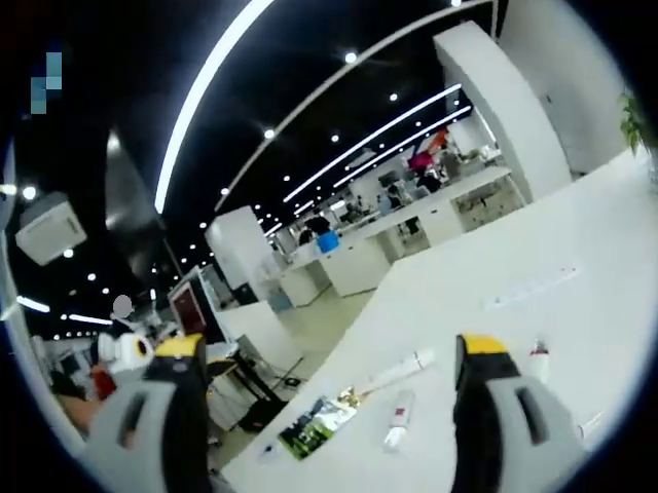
1. From where the camera stands, is the spot at pixel (275,272) or the spot at pixel (349,178) closer?
The spot at pixel (275,272), by the look of it.
2. How far is the spot at pixel (171,198) located from the spot at pixel (349,178)? Give it in feet.
Looks like 13.0 feet.
3. Measure the spot at pixel (275,272) to the spot at pixel (501,197), straight line. Give it in feet.
Somewhere around 14.3 feet.
4. Could you check which is nearer to the camera, the spot at pixel (171,198) or the spot at pixel (410,150)?
The spot at pixel (171,198), it seems.
5. Is the separation between the spot at pixel (440,277) and the camera under 5 feet? True or false?
True
6. How long would a straight line from the spot at pixel (440,277) to the spot at pixel (334,101) be? Give it in feet.
It comes to 11.0 feet.
